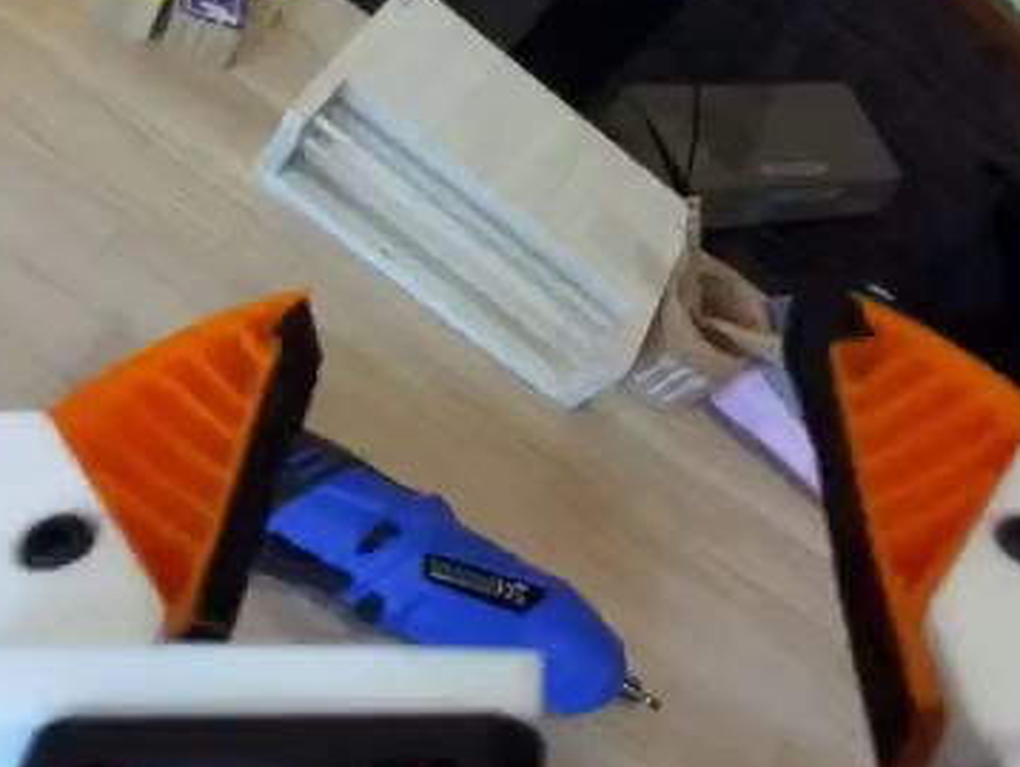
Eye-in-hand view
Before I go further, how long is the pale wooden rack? Around 188 mm, longest side.
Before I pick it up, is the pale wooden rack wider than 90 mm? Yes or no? Yes.
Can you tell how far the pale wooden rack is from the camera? It's about 475 mm away.
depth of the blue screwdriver Its depth is about 373 mm.
